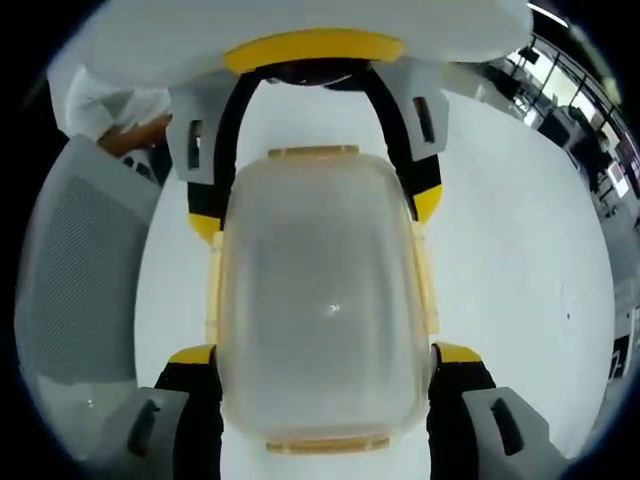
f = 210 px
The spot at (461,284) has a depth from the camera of 17.0 cm.
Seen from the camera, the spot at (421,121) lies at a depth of 7.9 cm.
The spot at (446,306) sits 16.3 cm from the camera.
